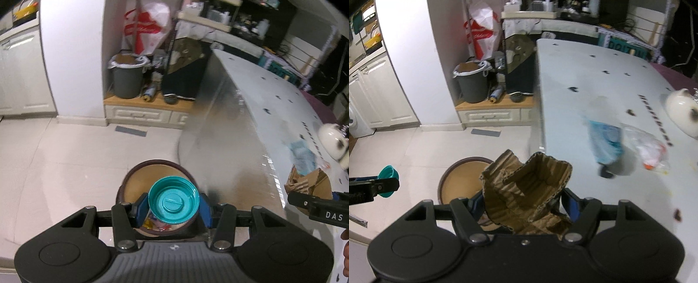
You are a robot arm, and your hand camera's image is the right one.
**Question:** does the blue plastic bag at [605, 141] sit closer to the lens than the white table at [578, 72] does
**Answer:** yes

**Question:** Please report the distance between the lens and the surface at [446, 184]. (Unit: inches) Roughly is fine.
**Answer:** 20 in

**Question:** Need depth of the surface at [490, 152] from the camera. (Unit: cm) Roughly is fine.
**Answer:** 119 cm

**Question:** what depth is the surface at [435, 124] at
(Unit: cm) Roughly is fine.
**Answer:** 127 cm

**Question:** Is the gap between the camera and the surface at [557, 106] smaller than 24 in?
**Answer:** yes

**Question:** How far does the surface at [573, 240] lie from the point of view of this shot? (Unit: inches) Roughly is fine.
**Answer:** 2 in

